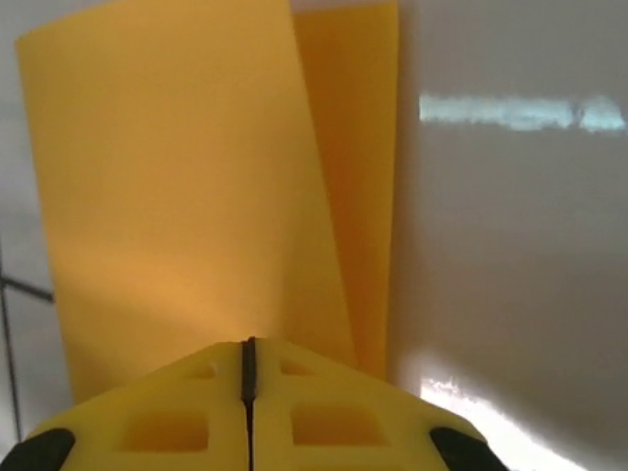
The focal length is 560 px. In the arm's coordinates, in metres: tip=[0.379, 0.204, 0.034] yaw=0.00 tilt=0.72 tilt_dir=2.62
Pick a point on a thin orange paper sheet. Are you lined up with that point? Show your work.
Thin orange paper sheet: at (187, 212)
Where the gripper would land if lowered vertically: (317, 328)
Error right in the image ≈ -0.017 m
Error up in the image ≈ 0.025 m
Image right, in the arm's axes = (cos(yaw), sin(yaw)) = (cos(0.00), sin(0.00)) = (1.000, 0.000)
Image up, in the arm's axes = (-sin(yaw), cos(yaw)) = (0.000, 1.000)
Move = error right · image right + error up · image up = -0.017 · (1.000, 0.000) + 0.025 · (0.000, 1.000) = (-0.017, 0.025) m
Goal = tip + move = (0.379, 0.204) + (-0.017, 0.025) = (0.362, 0.229) m
Distance to move = √((-0.017)² + 0.025²) = 0.030 m
Lined up (within 0.02 m)? 0.030 ≥ 0.02, so no
